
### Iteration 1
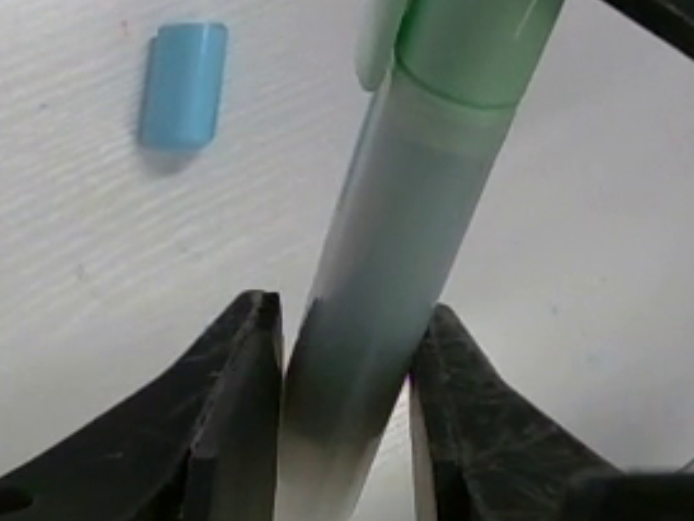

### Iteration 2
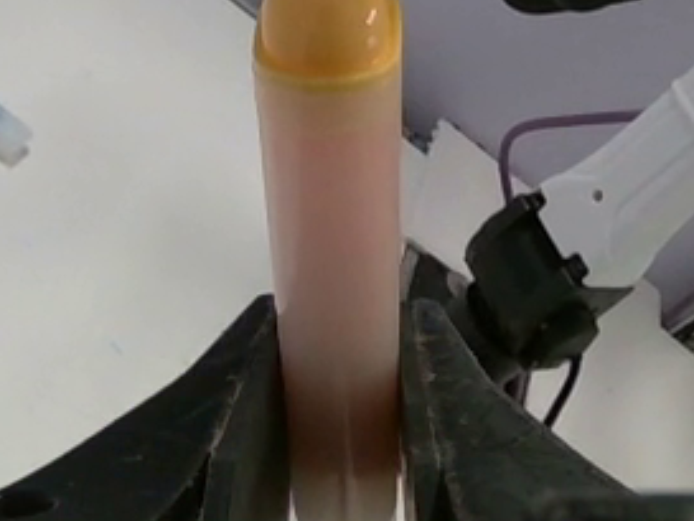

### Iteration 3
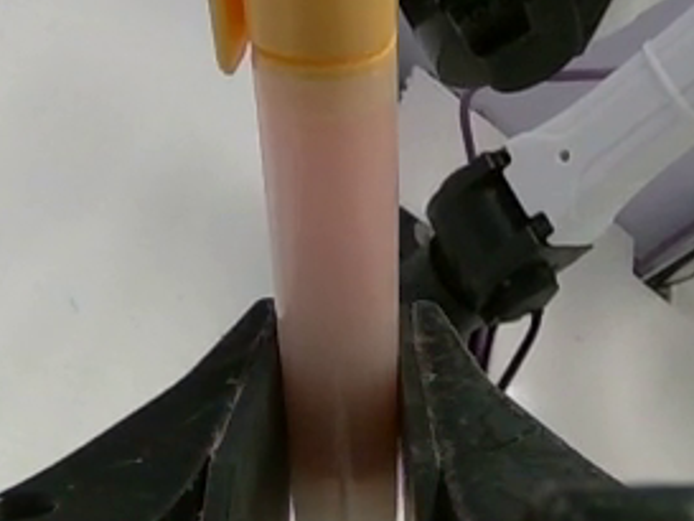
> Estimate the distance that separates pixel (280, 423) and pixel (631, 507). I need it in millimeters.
64 mm or so.
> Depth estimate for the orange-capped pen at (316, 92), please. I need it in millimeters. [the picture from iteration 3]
91 mm.
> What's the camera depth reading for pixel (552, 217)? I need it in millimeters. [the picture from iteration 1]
Approximately 405 mm.
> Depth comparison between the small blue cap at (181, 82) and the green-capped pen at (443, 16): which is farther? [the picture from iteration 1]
The small blue cap is further away.
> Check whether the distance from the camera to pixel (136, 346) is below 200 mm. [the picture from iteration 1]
nope
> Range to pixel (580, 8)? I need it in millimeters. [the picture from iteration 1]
About 412 mm from the camera.
